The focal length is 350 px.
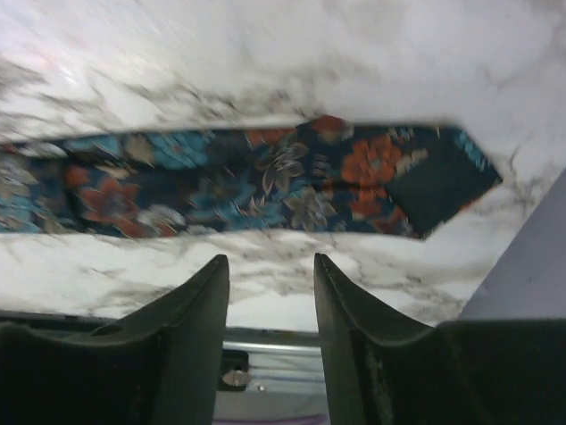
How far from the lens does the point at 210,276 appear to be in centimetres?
11.3

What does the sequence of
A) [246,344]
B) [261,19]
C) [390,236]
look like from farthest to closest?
[246,344]
[390,236]
[261,19]

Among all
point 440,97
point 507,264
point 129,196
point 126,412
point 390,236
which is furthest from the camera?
point 507,264

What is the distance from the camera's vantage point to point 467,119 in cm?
18.8

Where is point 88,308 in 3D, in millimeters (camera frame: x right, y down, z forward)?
(-165, 82, 297)

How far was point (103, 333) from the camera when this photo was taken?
0.231ft

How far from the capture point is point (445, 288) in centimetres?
27.8

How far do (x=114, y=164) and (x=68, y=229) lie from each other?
0.058 metres

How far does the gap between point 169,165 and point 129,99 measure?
4.0 cm

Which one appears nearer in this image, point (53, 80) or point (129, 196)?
point (53, 80)

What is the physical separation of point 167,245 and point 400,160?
165 mm

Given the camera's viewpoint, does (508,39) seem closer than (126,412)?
No

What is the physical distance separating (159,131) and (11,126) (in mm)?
81

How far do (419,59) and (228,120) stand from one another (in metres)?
0.100

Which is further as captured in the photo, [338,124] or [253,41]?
[338,124]

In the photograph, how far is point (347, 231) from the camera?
0.231 meters

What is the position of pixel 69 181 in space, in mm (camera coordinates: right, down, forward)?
(-124, -18, 202)

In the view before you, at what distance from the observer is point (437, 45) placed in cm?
16.5

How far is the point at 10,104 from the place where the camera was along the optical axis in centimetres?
18.4

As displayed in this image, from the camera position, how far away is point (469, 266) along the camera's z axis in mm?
262

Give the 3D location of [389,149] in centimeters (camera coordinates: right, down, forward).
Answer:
(5.9, -3.5, 19.5)

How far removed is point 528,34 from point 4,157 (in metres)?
0.279

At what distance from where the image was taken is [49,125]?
191mm
